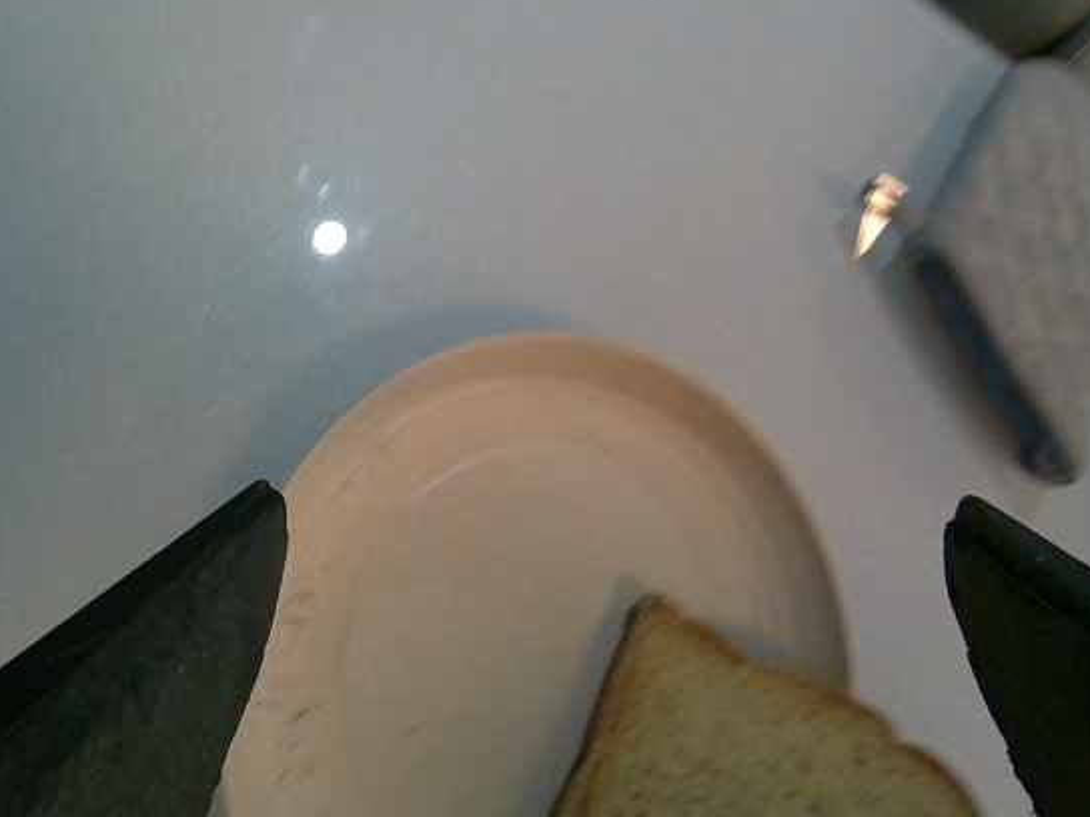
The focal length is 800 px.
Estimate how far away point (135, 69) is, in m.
0.304
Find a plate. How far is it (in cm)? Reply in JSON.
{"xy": [501, 539], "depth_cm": 28.8}
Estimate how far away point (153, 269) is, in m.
0.281
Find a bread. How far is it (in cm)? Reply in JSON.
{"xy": [740, 745], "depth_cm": 25.6}
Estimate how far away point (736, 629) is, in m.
0.308
